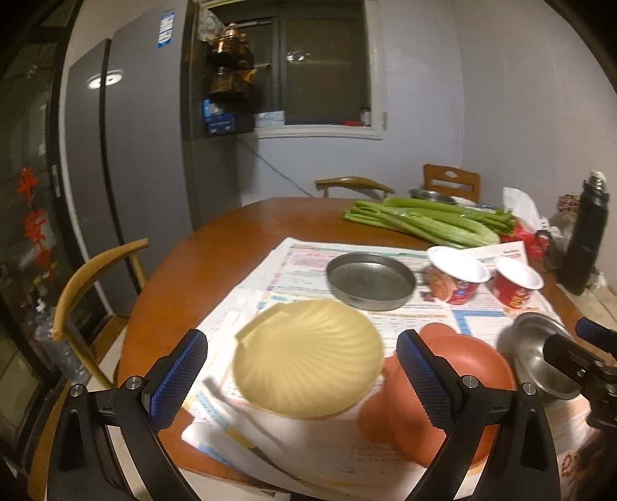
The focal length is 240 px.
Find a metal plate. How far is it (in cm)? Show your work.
Position in the image: (373, 282)
Opposite edges: (326, 274), (414, 289)
Apparent span = √((414 − 326)² + (289 − 274)²) = 89 px
Physical span ≈ 13.9 cm
Distance from the camera = focal length × physical span ÷ apparent span = 240 × 13.9 ÷ 89 = 37.5 cm
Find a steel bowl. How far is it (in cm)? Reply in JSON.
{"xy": [431, 194], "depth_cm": 70.8}
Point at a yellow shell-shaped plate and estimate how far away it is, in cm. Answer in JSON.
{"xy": [305, 359], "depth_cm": 22.7}
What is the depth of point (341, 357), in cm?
22.9
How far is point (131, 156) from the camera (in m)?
0.753
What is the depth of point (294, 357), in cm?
22.9
